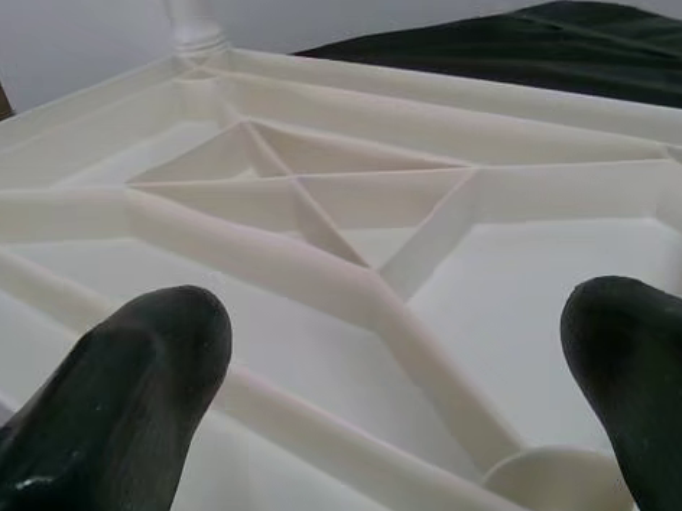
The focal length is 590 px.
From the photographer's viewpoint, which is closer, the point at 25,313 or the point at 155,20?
the point at 25,313

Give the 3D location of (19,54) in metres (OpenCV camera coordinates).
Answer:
(-0.235, -0.147, 0.432)

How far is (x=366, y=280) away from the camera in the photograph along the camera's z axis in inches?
7.39

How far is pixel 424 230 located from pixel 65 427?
6.33 inches

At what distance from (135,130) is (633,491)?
36.6 cm

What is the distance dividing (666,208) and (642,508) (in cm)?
16.7

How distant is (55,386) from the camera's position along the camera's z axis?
0.215 ft

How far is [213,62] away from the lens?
1.511 feet

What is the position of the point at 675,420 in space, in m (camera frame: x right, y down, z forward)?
(0.041, 0.020, 0.072)

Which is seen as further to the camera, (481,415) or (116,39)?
(116,39)

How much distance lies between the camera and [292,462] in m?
0.146

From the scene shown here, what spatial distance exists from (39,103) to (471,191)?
1.197 feet

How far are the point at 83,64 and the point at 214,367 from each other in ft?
1.397

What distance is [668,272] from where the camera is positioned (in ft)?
0.637

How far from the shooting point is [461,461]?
0.468 feet

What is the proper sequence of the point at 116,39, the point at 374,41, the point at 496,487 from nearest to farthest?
the point at 496,487, the point at 116,39, the point at 374,41

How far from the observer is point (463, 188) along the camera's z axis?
8.86 inches

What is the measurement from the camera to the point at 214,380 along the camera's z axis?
9.4 cm

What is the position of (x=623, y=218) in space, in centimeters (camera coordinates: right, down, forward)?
(10.8, -1.4, 22.3)

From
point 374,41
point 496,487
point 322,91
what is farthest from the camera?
point 374,41

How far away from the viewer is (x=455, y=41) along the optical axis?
560mm

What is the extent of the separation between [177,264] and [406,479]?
0.461ft

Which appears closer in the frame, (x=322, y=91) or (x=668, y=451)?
(x=668, y=451)
